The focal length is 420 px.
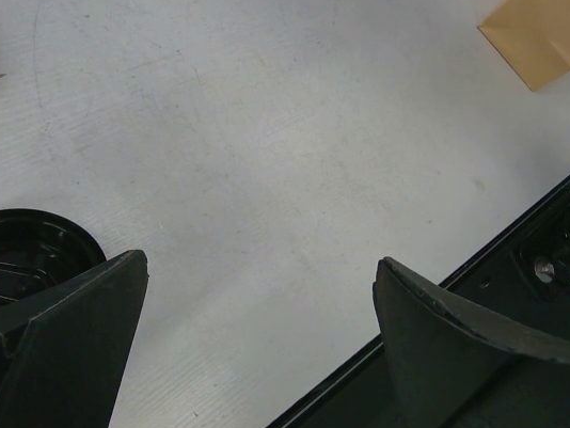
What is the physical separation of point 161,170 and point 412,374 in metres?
0.286

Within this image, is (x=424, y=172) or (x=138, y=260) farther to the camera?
(x=424, y=172)

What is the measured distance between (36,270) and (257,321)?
173mm

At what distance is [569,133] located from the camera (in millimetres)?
556

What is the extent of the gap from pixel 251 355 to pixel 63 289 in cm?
26.0

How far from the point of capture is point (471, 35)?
52.6 cm

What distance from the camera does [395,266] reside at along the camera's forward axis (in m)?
0.128

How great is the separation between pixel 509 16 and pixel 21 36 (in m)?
0.520

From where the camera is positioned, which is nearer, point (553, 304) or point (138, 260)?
point (138, 260)

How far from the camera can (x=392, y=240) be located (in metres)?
0.417

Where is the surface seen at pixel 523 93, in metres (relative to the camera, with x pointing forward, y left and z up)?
(0.539, -0.304, 0.154)

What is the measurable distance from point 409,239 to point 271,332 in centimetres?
17.1

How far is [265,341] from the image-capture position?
1.145 feet

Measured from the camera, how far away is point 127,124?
0.345 metres

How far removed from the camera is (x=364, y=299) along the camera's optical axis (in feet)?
1.285

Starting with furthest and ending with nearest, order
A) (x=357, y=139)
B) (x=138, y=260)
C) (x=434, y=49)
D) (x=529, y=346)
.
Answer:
(x=434, y=49), (x=357, y=139), (x=138, y=260), (x=529, y=346)

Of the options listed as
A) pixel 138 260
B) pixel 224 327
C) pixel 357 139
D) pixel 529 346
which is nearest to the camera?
pixel 529 346

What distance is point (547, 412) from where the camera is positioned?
5.6 centimetres

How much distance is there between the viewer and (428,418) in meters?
0.097

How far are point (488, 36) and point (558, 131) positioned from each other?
15.3 cm

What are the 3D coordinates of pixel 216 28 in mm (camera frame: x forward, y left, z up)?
(395, 65, 176)

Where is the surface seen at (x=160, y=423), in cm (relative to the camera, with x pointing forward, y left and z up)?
(30.7, 9.2, -15.6)

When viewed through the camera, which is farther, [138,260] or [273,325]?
[273,325]
